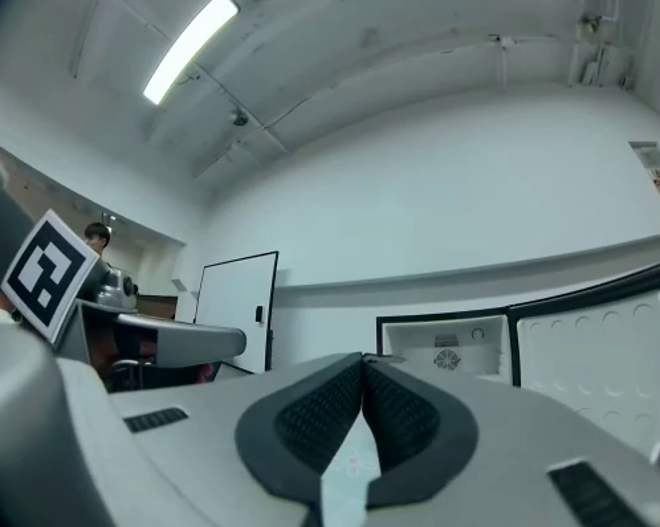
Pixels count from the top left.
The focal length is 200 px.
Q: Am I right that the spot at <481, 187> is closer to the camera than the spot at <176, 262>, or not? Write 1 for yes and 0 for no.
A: 1
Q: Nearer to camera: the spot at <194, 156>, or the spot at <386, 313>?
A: The spot at <386, 313> is nearer the lens.
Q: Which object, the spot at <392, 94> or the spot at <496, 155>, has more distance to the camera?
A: The spot at <392, 94> is further away.
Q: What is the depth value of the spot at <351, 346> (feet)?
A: Around 4 feet.
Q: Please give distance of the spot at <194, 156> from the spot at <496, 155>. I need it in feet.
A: About 12 feet, straight-line.
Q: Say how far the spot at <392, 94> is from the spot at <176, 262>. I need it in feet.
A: ~12 feet
